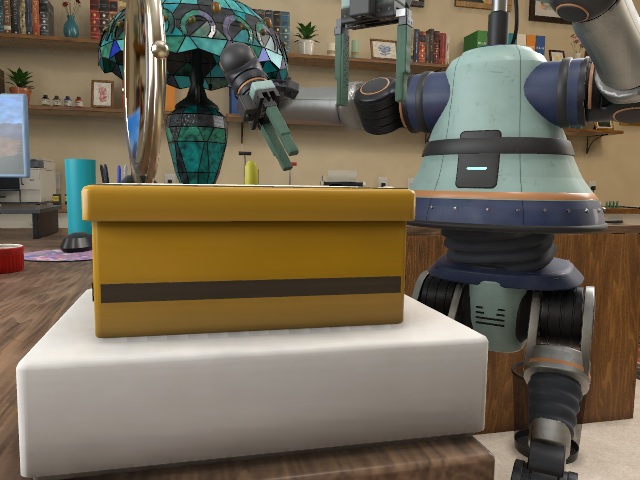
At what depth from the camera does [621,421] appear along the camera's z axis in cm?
221.9

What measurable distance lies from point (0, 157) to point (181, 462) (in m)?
1.63

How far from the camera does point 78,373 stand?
30.7 cm

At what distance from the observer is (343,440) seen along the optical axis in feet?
1.14

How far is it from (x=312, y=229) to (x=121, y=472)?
19.0 centimetres

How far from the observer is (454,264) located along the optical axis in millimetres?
1159

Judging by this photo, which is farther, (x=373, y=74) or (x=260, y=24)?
(x=373, y=74)

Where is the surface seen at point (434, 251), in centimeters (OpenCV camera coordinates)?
(41.1, 4.1, 196.2)

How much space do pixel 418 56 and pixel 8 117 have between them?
280.9cm

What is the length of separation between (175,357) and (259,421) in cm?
6.5

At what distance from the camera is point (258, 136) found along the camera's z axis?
12.396 feet

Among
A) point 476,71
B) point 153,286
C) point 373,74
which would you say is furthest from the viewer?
point 373,74

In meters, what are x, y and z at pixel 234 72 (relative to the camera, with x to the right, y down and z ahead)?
(-0.153, -0.299, 0.976)

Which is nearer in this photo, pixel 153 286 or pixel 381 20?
pixel 153 286

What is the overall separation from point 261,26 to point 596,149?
3.83m

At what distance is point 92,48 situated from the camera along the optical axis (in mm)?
3382

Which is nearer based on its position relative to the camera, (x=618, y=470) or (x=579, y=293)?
(x=579, y=293)

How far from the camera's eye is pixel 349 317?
38.6 cm

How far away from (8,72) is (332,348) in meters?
3.77

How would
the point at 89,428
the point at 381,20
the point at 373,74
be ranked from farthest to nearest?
the point at 373,74 > the point at 381,20 > the point at 89,428

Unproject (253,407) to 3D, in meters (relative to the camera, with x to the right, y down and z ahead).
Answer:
(-0.040, 0.102, 0.333)

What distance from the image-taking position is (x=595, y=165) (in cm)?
443.5

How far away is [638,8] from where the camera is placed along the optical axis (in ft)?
14.36
